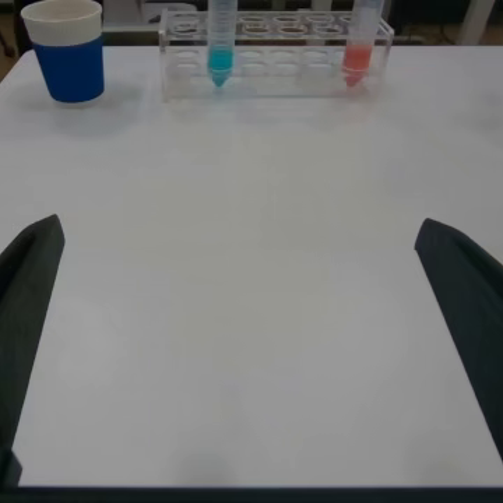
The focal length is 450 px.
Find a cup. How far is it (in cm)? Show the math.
Location: (62, 21)
Endpoints: (35, 52), (101, 50)
Size in pixels = √((101 − 35)² + (52 − 50)²) = 66 px
Real size ≈ 6.4 cm
Distance from the camera = focal length × real size / size in pixels = 450 × 6.4 / 66 = 43.6 cm
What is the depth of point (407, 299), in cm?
29.2
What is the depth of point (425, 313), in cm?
28.4
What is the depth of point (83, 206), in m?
0.36
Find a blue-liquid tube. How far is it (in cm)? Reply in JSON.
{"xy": [222, 46], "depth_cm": 46.7}
